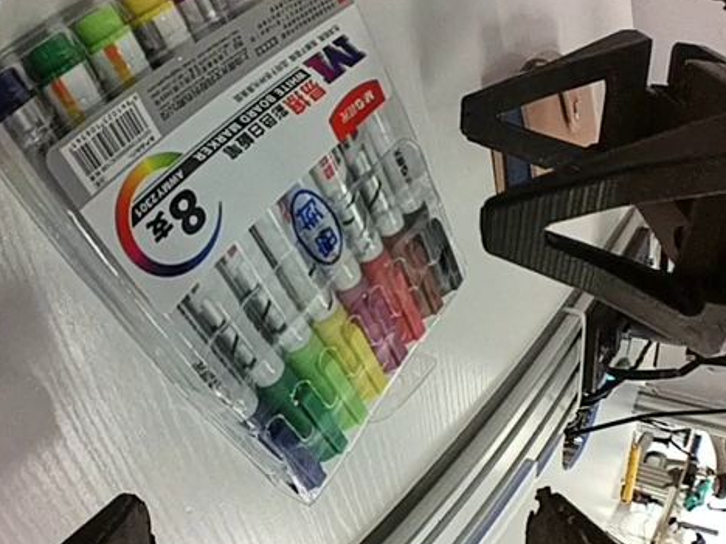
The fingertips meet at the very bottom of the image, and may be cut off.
### I need to center on the pack located at <266, 200>. Shift left or right?
Left

### Along the gripper's pointing direction, how far is the fingertip plane from the pack located at <266, 200>?
About 5.4 cm

### In the tool frame, what's the up-or-down component of the offset to the pack located at <266, 200> from the tool axis?
Up: 4.6 cm

